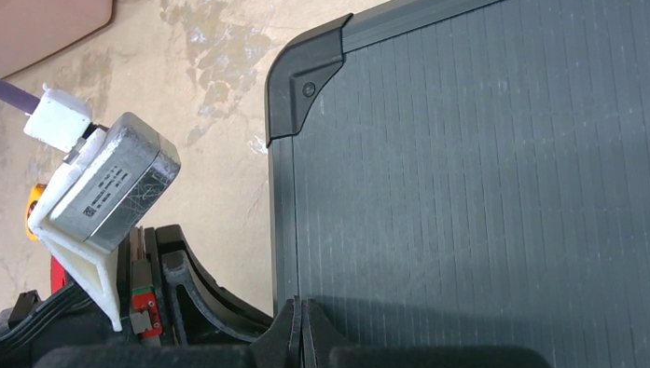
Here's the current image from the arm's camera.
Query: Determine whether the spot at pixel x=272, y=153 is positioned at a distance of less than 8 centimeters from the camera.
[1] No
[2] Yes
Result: [1]
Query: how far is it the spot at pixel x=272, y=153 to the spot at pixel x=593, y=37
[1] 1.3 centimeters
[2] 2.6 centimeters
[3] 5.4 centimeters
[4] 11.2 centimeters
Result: [4]
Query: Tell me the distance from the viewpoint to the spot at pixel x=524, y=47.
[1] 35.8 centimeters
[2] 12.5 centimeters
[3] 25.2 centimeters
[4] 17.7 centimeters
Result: [2]
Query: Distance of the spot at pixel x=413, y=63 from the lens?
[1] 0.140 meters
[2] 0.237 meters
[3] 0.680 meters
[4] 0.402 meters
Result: [1]
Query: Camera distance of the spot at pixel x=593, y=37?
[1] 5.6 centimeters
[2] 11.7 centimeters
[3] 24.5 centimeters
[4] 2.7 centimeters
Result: [2]
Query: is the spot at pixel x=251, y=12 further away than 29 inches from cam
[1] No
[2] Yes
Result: [1]
